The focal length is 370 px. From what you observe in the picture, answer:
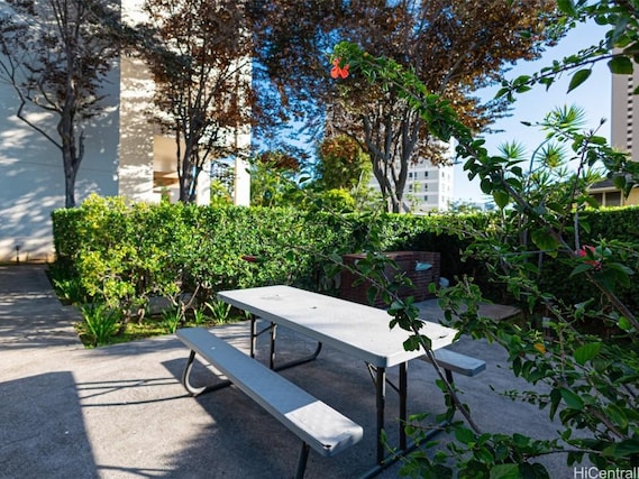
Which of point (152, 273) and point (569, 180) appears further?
point (152, 273)

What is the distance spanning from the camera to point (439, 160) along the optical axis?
494 inches

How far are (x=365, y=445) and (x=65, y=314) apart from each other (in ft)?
16.9

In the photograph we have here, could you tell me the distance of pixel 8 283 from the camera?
25.9 feet

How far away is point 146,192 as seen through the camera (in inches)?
526

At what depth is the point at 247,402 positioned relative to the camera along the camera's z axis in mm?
3012

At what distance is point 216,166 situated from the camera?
14467mm

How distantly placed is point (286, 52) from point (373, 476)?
10047mm

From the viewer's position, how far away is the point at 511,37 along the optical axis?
29.0ft

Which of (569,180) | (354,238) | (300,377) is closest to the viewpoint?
(354,238)

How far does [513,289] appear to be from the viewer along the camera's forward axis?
131 centimetres

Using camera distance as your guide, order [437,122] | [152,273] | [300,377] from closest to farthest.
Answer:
1. [437,122]
2. [300,377]
3. [152,273]

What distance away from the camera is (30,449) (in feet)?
7.37

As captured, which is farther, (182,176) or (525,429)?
(182,176)

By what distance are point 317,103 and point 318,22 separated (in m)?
1.97

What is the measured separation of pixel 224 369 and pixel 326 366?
1.58m

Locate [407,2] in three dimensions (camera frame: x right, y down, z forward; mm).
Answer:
(2129, -5798, 9044)

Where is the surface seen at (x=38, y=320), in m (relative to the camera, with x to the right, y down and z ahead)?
(-4.06, 1.17, 5.14)

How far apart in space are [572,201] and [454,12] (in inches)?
378

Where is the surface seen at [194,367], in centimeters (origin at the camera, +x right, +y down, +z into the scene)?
(-126, 129, 364)

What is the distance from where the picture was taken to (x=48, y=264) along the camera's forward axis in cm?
1075

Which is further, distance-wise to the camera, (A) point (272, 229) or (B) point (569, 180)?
(A) point (272, 229)

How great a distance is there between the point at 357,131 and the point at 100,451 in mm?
10728
